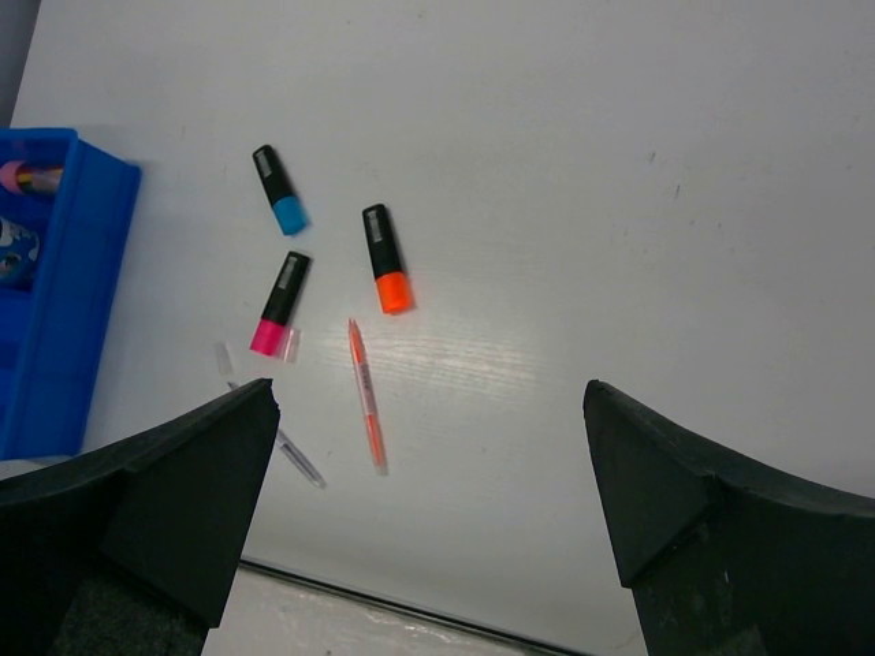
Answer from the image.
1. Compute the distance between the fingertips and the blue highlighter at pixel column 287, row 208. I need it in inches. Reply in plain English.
It's 17.1 inches.
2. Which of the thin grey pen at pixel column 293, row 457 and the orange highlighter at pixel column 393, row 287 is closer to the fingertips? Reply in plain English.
The orange highlighter.
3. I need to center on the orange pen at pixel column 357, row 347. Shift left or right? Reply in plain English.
Should be left.
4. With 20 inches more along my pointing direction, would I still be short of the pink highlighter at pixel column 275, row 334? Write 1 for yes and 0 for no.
0
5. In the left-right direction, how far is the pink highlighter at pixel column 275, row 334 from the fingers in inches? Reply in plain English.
Something like 6.4 inches to the left.
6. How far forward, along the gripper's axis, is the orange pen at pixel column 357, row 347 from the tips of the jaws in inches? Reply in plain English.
Roughly 8.8 inches.
